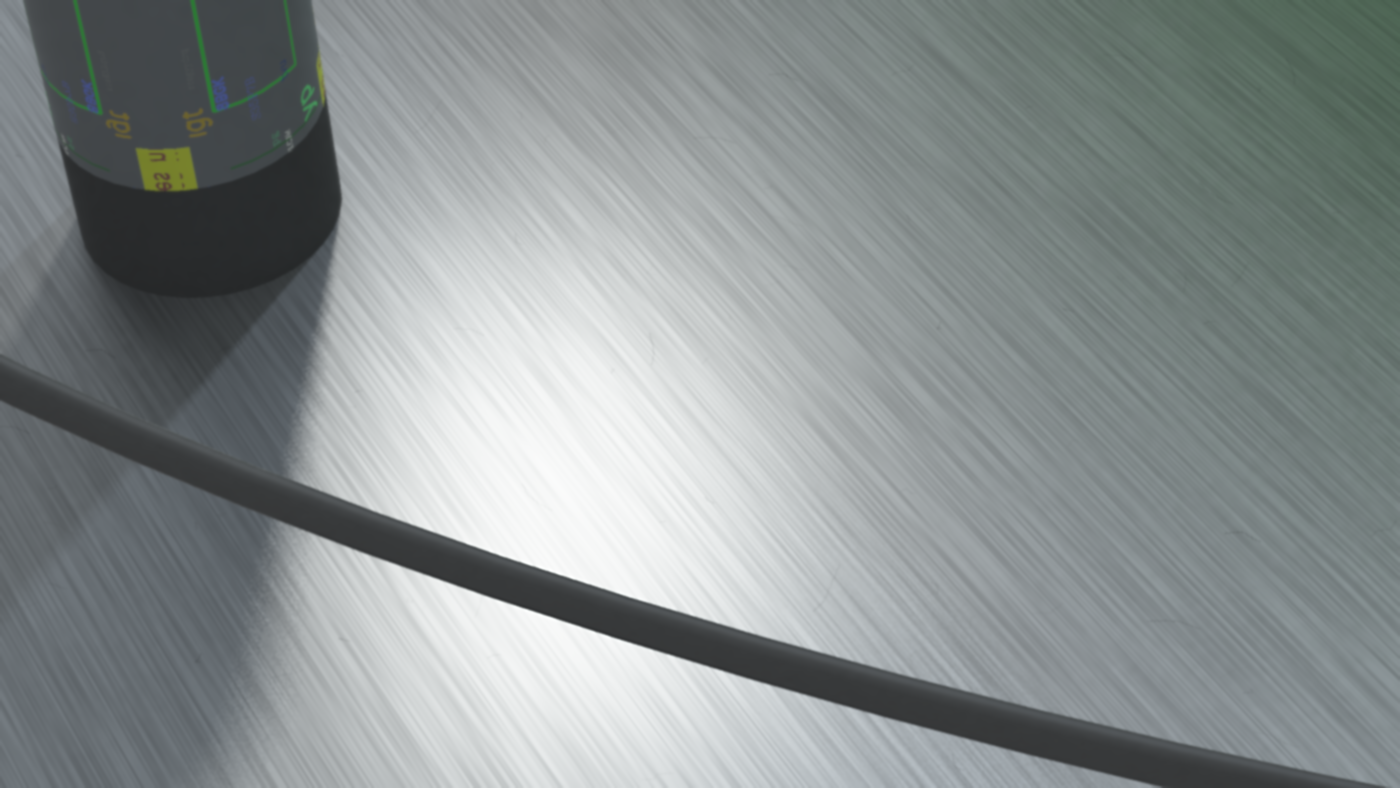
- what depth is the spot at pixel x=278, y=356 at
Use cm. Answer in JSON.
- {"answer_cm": 80}
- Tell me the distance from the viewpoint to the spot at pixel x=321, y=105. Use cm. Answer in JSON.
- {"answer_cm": 81}
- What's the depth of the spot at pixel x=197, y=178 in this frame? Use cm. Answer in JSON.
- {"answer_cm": 79}
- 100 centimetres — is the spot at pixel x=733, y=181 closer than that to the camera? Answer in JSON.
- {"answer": true}
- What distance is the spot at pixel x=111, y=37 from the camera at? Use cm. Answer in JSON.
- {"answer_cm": 75}
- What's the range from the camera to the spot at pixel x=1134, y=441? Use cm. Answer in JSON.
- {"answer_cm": 77}
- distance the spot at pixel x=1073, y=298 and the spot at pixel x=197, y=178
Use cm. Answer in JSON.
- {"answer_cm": 24}
